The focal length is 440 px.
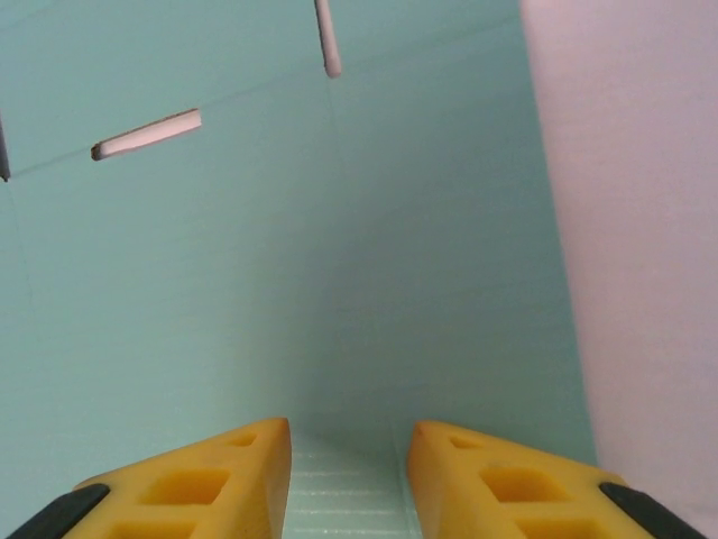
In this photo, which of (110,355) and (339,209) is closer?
(339,209)

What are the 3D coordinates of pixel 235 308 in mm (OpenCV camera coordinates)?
(-29, 9, 102)

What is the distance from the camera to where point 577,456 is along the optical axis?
82 mm

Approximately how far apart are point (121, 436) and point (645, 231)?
13.4 cm

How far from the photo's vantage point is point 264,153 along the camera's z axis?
0.322 ft

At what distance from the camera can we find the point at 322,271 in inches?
3.68

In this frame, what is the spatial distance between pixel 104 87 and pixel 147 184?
28 mm

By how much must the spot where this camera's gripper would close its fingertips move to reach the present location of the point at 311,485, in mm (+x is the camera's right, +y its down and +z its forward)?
(-12, 14, 7)

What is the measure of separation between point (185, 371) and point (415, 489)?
63 millimetres

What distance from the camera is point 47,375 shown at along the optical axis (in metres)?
0.128

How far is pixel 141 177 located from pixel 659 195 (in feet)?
0.372

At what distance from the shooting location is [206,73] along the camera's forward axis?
100 mm

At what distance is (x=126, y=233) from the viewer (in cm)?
11.4

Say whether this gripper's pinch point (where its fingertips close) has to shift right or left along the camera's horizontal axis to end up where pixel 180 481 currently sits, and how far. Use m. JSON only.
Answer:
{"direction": "left", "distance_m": 0.030}

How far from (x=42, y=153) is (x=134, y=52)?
0.041m

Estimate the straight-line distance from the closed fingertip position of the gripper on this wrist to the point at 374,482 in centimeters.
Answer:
1.0

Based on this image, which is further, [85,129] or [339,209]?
[85,129]

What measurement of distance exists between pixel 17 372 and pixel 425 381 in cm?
12.5

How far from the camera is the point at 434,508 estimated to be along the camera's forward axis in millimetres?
79

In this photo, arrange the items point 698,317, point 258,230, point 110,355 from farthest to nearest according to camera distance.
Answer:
1. point 110,355
2. point 258,230
3. point 698,317

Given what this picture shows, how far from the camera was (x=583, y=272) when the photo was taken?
0.077m

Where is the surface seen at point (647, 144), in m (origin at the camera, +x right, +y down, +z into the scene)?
(0.049, -0.021, 0.074)

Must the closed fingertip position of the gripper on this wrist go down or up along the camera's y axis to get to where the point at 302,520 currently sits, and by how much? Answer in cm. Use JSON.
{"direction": "down", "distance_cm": 2.4}

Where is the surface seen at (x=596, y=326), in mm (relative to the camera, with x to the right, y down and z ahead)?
(43, 10, 79)

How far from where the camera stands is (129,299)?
11.5 centimetres

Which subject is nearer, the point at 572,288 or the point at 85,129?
the point at 572,288

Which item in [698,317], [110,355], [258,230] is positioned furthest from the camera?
[110,355]
